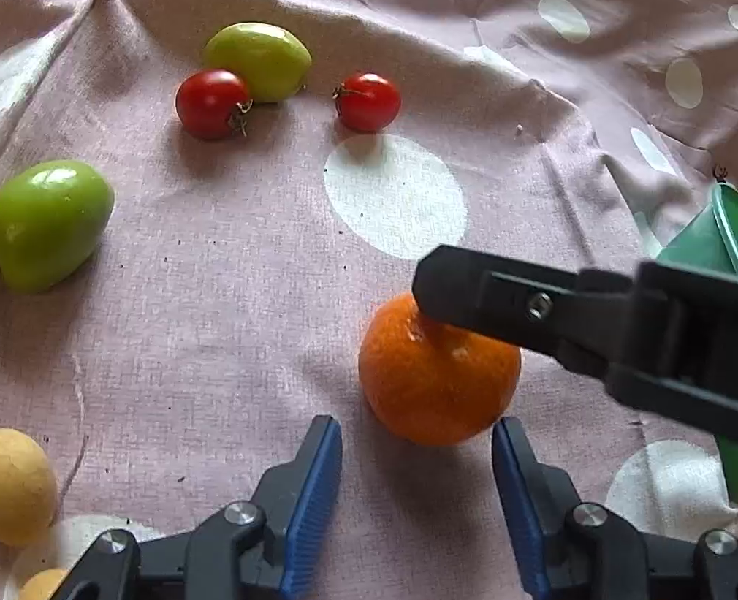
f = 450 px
Operator: At what distance from the camera does the surface at (213, 235) appear? Roughly is fine.
Robot: Around 143 millimeters.
Operator: distance from camera to the surface at (138, 161)? Roughly is fine.
Robot: Around 143 millimeters.
Operator: The surface at (232, 328) closer than 90 millimeters to the lens?
Robot: Nope.
Operator: So how far away from us is the surface at (310, 332) in this picture? Roughly is fine.
Robot: Around 140 millimeters.
Operator: Let me check the distance from the surface at (213, 235) to the surface at (144, 345). Roughly is fine.
Robot: Around 44 millimeters.
